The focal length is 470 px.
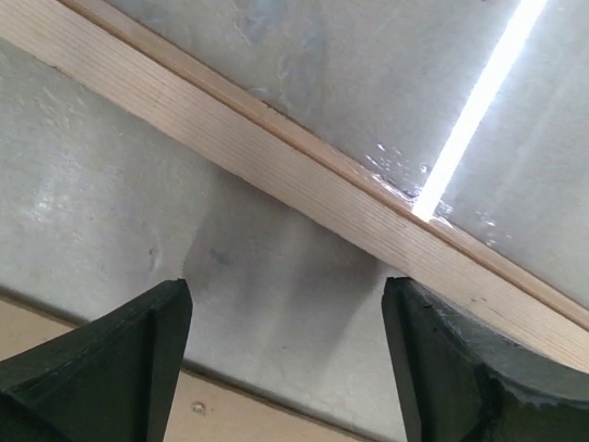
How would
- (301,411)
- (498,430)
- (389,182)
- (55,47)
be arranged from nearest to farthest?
1. (498,430)
2. (55,47)
3. (389,182)
4. (301,411)

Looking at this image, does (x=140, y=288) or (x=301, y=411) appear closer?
(x=140, y=288)

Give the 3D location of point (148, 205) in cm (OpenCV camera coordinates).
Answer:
(-4.6, -0.5, 14.7)

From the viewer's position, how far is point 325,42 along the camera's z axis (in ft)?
0.44

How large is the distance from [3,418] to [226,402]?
0.12 metres

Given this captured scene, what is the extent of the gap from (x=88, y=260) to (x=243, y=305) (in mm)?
52

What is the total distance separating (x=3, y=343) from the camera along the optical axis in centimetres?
15.7

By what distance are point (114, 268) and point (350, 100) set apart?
0.304ft

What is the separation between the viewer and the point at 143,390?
112 mm

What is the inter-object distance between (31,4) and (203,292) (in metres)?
0.10

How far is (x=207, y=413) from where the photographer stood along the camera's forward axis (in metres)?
0.17

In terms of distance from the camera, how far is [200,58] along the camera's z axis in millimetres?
133

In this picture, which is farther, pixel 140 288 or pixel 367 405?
pixel 367 405

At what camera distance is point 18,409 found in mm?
67

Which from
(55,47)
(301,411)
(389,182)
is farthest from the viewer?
(301,411)

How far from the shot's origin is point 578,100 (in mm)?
143

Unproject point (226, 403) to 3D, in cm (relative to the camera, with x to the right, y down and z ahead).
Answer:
(-2.5, 6.6, 17.0)

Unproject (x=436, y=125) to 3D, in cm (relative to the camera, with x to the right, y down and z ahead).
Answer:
(4.5, -3.0, 14.4)

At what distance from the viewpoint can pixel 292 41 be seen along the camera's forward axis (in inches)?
5.25

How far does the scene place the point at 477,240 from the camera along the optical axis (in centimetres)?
15.7

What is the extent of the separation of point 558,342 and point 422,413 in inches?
3.02

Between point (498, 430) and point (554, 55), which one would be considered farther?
point (554, 55)

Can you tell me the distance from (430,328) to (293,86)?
0.256 ft
